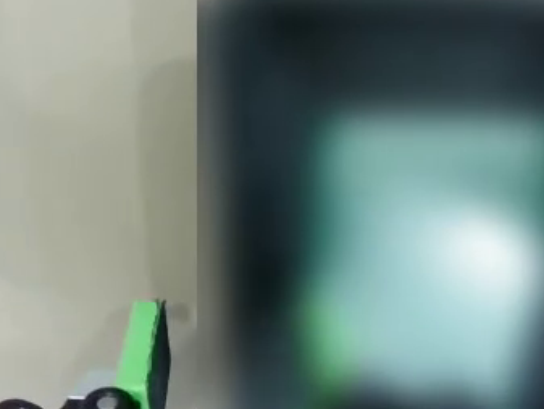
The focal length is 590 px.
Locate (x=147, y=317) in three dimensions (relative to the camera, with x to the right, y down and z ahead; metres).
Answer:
(-0.031, 0.028, 0.140)

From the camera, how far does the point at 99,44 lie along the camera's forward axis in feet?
0.470

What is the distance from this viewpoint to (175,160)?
15.7 centimetres

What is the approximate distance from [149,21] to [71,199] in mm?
55

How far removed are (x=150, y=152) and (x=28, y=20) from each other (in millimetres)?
50

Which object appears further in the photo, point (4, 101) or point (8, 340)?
point (8, 340)

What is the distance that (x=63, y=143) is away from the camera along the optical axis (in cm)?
15.2

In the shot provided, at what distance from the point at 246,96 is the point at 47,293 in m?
0.091

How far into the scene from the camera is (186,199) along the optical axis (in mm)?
161

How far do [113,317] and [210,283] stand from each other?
1.29 inches

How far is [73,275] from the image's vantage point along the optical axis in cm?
16.6

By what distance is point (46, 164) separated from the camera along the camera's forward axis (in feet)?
0.503

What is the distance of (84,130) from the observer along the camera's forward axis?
0.151 m

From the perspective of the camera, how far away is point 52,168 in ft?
0.505

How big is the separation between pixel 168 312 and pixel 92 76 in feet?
0.246

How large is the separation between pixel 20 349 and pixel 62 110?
8.2 centimetres

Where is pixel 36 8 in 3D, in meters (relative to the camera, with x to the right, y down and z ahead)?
(-0.062, -0.051, 0.138)

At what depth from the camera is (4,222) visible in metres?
0.158

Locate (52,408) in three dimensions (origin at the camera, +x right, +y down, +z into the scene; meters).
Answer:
(-0.075, 0.073, 0.184)
